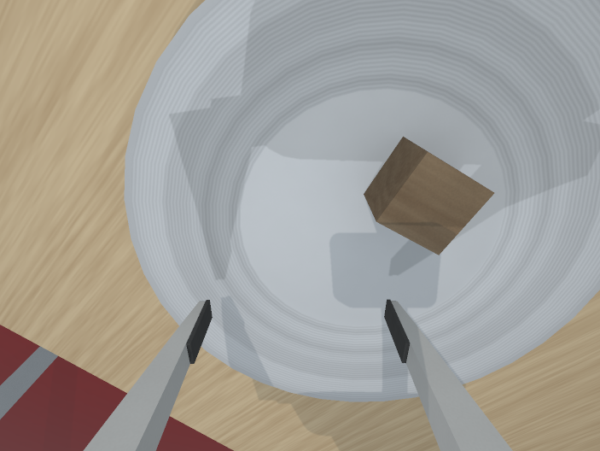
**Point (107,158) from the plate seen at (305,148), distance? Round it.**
Approx. 11 cm

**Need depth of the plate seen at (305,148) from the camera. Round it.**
Approx. 15 cm

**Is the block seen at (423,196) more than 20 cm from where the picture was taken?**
No

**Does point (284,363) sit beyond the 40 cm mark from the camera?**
No

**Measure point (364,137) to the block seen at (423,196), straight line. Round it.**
Approx. 4 cm

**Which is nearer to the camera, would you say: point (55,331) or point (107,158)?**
Point (107,158)

